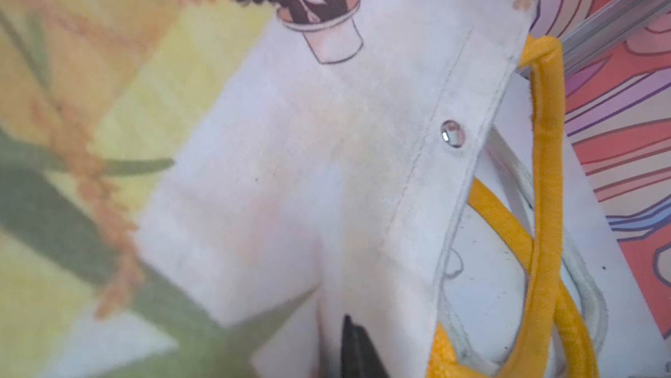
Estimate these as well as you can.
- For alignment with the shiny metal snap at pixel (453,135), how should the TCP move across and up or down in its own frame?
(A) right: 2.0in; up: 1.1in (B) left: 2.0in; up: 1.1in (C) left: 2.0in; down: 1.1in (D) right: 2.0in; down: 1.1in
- (A) right: 2.0in; up: 1.1in
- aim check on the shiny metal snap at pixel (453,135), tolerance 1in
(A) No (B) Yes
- (A) No
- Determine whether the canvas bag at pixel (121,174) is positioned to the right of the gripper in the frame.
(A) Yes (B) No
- (B) No
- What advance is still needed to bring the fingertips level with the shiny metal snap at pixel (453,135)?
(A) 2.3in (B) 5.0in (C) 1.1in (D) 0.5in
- (A) 2.3in
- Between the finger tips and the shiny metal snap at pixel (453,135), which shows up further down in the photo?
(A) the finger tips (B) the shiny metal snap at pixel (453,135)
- (A) the finger tips
